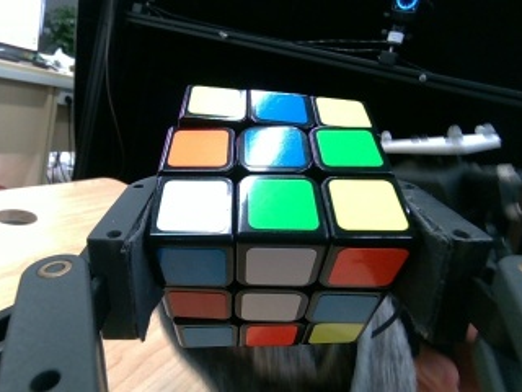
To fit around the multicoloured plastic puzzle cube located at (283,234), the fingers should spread 2.3 inches.
